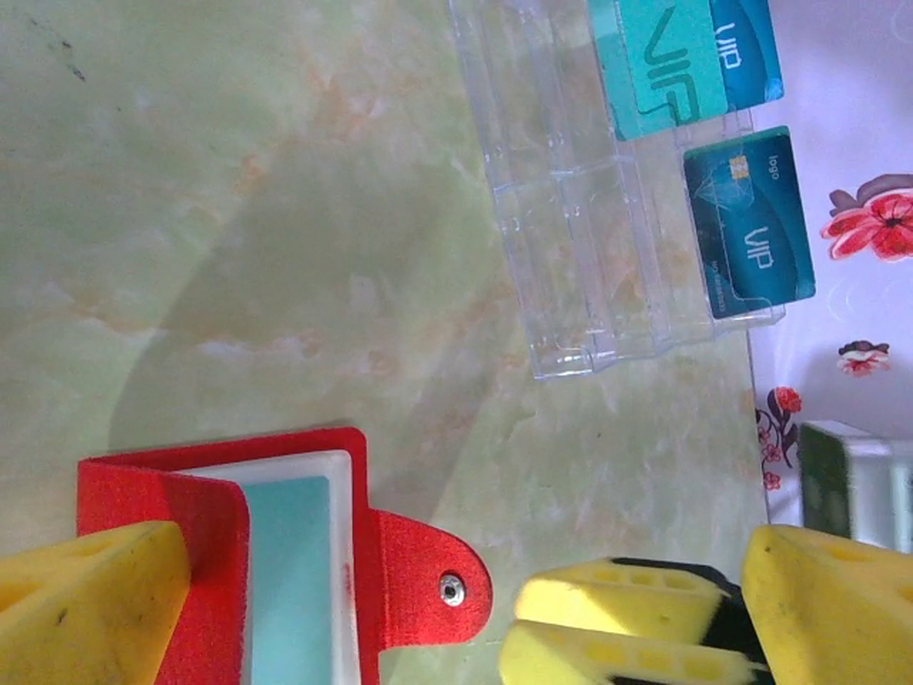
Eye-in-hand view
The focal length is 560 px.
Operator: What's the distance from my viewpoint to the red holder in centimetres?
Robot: Depth: 18.8 cm.
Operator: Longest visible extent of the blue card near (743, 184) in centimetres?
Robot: Looks like 8.8 cm.
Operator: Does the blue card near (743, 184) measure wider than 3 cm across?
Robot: Yes
